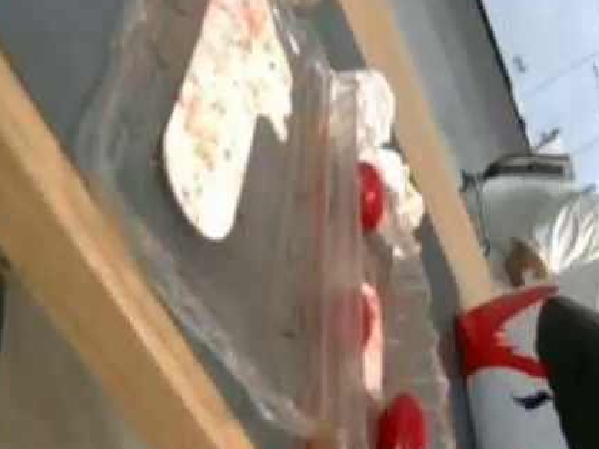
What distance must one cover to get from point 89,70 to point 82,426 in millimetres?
1140

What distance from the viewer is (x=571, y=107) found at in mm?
3262

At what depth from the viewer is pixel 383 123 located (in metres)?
0.46

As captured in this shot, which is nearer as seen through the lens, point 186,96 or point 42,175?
point 42,175

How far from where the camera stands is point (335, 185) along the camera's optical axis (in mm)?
314

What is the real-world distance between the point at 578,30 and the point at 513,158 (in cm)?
81.8

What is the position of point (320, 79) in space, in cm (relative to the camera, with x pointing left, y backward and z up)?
(-1.0, -37.2, 5.6)

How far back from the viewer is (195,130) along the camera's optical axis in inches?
9.09

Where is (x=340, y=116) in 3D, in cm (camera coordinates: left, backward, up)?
(-1.9, -35.3, 3.9)

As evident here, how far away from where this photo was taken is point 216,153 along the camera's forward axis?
0.24 meters

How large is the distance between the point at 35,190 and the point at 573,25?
318.6cm

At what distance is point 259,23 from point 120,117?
11.6 cm

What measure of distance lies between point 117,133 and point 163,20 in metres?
0.06

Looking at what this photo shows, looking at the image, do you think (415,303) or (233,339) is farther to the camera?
(415,303)

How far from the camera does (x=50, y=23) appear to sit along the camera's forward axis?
0.618 feet

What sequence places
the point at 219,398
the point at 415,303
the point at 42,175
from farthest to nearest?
the point at 415,303
the point at 219,398
the point at 42,175

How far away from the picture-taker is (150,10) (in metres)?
0.24

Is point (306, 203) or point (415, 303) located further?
point (415, 303)

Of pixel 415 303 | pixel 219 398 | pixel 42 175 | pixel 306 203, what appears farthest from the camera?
pixel 415 303

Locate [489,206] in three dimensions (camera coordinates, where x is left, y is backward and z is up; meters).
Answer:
(-0.617, -2.401, 0.038)

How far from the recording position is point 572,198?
2300 mm

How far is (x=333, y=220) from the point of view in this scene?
29.6cm

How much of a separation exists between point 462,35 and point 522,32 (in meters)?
0.25
